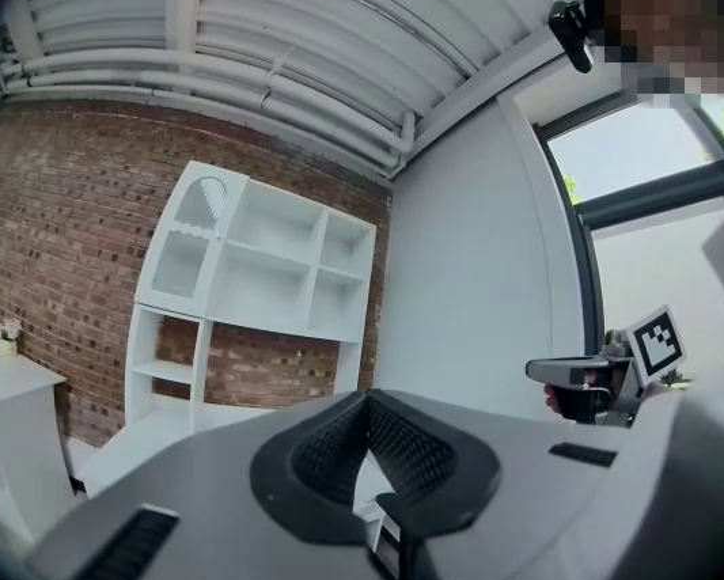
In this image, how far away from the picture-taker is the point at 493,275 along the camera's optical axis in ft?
2.50

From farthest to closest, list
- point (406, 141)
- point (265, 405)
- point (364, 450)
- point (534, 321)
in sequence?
point (406, 141), point (265, 405), point (534, 321), point (364, 450)

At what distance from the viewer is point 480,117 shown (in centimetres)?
91.1

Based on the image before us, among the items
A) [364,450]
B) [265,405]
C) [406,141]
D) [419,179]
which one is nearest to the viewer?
[364,450]

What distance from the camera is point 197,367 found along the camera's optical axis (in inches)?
24.69

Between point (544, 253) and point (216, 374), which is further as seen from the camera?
point (216, 374)

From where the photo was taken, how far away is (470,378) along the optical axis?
0.75 metres

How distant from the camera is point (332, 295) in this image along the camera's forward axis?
1.17 m

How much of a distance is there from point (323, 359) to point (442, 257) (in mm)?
894

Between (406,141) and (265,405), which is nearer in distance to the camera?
(265,405)

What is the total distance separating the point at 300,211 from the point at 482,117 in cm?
122.1

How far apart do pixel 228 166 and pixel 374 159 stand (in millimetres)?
962

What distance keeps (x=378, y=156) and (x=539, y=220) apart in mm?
1081

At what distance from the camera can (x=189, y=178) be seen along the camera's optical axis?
2.123 ft

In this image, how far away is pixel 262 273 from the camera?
0.99 meters

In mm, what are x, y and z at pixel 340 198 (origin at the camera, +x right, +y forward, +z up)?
(-156, 1382, 653)

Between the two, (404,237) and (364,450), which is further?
(404,237)

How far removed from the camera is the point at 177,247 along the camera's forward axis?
622 mm

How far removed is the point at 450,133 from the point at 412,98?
15.09 inches

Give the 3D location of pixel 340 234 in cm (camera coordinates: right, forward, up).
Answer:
(-12.8, 117.6, 33.0)

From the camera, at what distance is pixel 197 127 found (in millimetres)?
894

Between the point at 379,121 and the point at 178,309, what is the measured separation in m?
1.79

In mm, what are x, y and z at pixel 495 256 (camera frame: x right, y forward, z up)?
(563, 770, 142)
